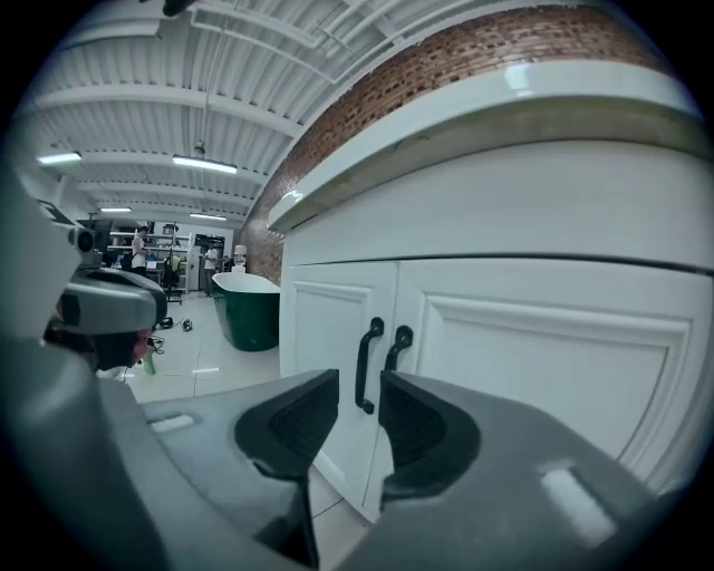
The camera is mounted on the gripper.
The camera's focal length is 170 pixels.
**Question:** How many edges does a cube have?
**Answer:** A cube has twelve edges.

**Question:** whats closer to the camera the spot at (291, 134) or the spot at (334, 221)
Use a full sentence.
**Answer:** The nearer to the camera, of the spot at (291, 134) and the spot at (334, 221), is the spot at (334, 221).

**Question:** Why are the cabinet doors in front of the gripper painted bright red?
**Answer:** They are white, not red.

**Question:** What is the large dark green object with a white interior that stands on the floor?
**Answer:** It appears to be a freestanding bathtub.

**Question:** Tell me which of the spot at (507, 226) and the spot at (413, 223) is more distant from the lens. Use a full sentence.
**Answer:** Between the spot at (507, 226) and the spot at (413, 223), the one lying at greater depth is the spot at (413, 223).

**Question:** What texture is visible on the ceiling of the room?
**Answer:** The ceiling has a ridged, corrugated texture.

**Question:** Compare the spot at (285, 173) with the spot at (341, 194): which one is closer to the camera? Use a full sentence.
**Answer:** For the spot at (285, 173) versus the spot at (341, 194), closer to the camera is the spot at (341, 194).

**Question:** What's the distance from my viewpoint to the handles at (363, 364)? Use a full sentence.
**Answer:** From where the picture was taken, the handles at (363, 364) are about 164 mm away.

